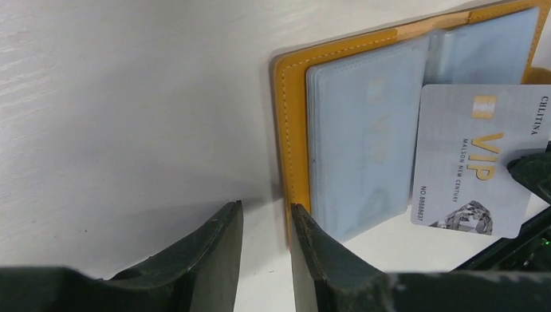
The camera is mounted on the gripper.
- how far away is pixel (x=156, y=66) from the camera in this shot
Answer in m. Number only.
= 0.108
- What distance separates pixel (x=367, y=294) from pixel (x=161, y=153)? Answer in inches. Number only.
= 4.0
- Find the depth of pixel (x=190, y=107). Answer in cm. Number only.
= 11.9
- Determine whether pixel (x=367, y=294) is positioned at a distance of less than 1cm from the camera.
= No
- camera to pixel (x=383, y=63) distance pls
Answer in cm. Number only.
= 14.0
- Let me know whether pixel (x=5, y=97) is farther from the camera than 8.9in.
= No
